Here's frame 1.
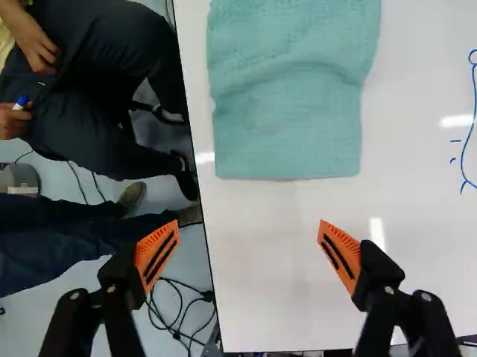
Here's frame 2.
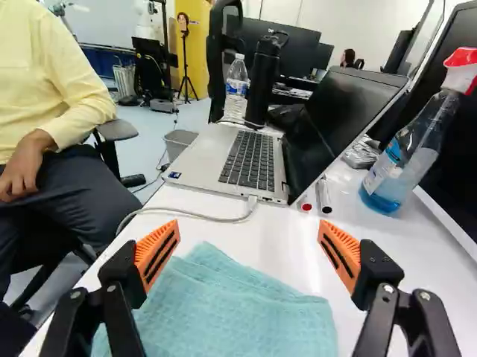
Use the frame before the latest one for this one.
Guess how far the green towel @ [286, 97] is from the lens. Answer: About 19.1 cm.
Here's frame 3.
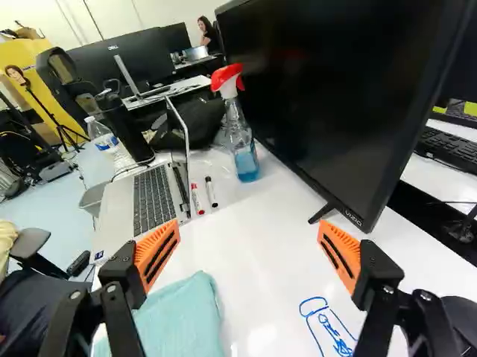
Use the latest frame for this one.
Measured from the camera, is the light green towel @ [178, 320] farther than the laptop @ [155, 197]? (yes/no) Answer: No.
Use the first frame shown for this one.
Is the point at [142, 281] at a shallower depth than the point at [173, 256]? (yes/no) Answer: Yes.
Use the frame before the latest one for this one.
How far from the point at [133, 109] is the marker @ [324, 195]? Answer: About 333.4 cm.
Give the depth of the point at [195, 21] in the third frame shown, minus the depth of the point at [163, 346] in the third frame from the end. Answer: 252.4 cm.
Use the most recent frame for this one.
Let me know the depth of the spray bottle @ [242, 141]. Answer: About 43.1 cm.
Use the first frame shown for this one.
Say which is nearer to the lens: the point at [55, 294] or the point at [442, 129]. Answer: The point at [442, 129].
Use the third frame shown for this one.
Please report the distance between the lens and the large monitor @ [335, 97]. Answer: About 22.6 cm.
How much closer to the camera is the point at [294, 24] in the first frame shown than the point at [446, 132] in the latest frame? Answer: 23.3 cm.
